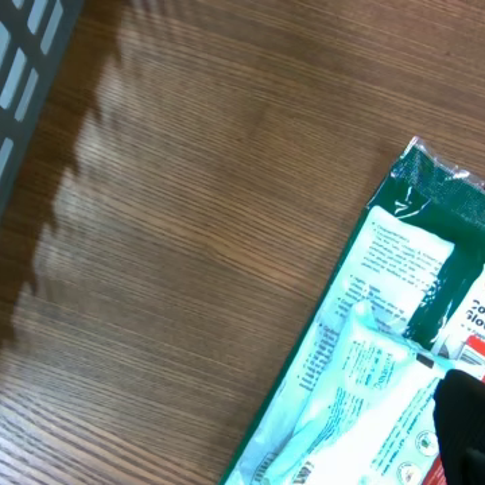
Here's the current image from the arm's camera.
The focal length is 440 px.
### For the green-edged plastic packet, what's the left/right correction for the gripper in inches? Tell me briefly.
5.9 in to the right.

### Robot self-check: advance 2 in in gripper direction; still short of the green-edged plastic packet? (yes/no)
Yes.

